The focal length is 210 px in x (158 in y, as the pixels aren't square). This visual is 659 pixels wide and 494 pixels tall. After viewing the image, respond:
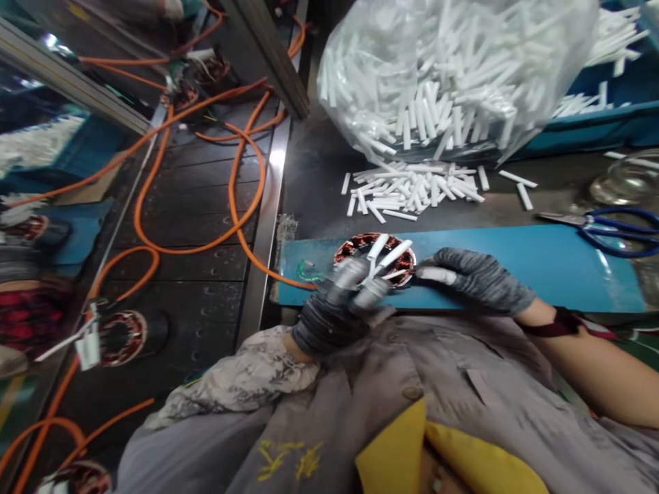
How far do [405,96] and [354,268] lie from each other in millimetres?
310

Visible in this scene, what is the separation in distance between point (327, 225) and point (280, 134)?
355mm

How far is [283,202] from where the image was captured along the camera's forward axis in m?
0.468

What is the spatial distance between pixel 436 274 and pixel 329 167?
35.4 centimetres

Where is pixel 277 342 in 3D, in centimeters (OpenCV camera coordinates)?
(-6.6, 16.2, 27.9)

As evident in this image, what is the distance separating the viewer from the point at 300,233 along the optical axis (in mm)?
420

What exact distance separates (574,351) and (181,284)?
2.079ft

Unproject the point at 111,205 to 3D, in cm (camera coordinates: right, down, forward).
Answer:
(-61.0, -15.6, 64.4)

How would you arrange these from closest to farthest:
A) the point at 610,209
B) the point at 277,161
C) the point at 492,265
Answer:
the point at 492,265
the point at 610,209
the point at 277,161

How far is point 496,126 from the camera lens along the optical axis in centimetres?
27.3

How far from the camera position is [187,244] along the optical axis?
1.705 feet

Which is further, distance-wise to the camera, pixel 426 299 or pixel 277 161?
pixel 277 161

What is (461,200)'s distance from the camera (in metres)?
0.350

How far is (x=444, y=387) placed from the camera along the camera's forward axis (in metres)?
0.215

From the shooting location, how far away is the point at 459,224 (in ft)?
1.117

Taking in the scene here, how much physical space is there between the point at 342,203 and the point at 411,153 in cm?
15.6

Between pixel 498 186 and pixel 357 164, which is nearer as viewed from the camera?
pixel 498 186

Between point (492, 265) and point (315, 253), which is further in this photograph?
point (315, 253)

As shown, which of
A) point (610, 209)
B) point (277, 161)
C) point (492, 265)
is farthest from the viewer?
point (277, 161)

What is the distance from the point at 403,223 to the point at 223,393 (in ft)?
1.293

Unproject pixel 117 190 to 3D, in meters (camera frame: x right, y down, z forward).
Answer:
(-0.610, -0.217, 0.662)

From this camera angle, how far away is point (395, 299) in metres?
0.334

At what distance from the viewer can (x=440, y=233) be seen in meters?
0.344
